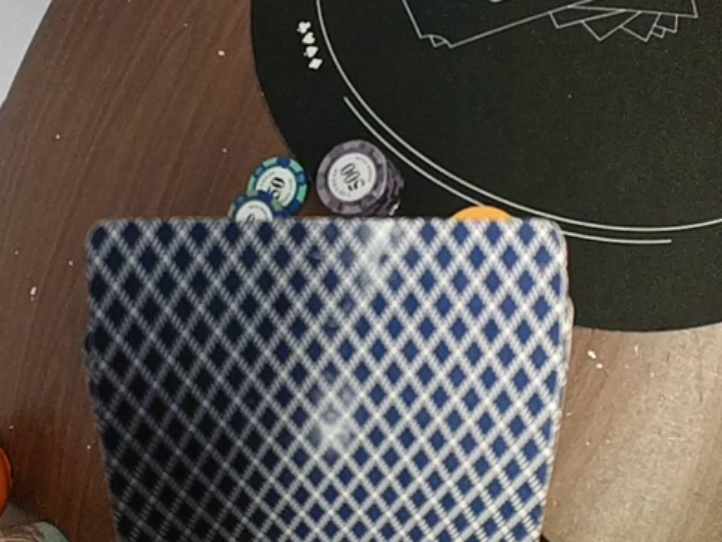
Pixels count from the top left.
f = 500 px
Is the spot at pixel <399, 61> further back in the scene than the spot at pixel <633, 131>? Return a boolean. Answer: True
Determine the distance from the spot at pixel <295, 3> to the spot at pixel <34, 322>. Report lengths in inches. No need to be exact. Tell me briefly. Answer: Just about 13 inches.
How far off is the spot at pixel <34, 322> from whoever took this picture, in inches? No need to be exact. Tell me briefly. Answer: About 14 inches.
Camera-wise, the spot at pixel <243, 215> or the spot at pixel <578, 530>, which is closer? Tell me briefly. Answer: That's the spot at pixel <578, 530>.
